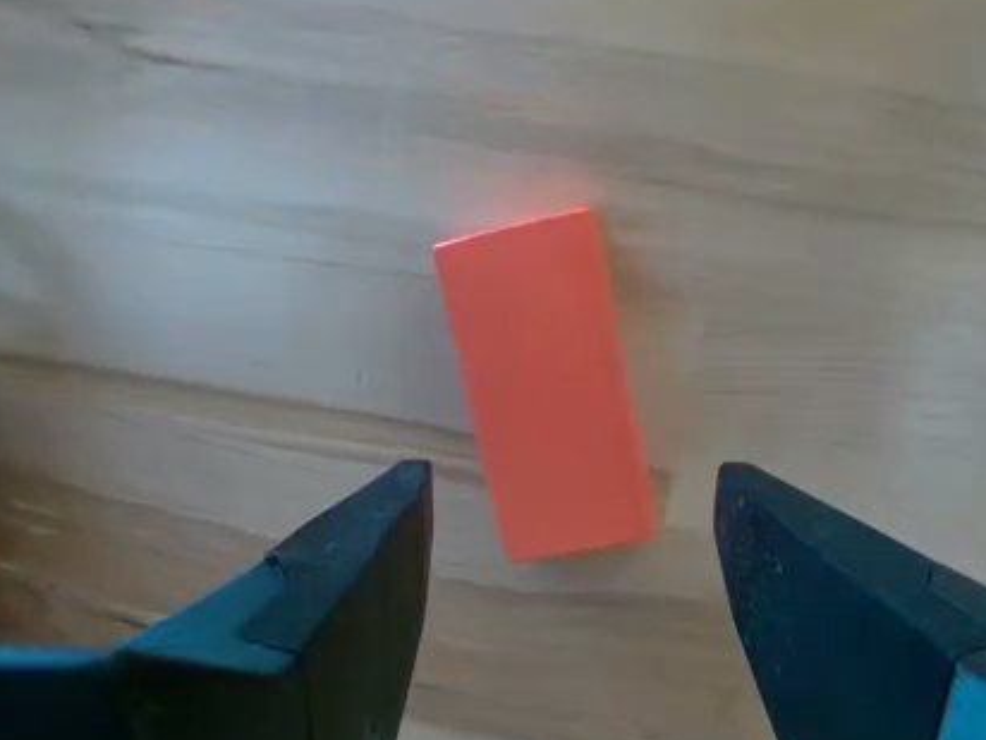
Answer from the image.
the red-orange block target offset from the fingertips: 0.5 centimetres to the left / 0.5 centimetres up / 3.2 centimetres forward
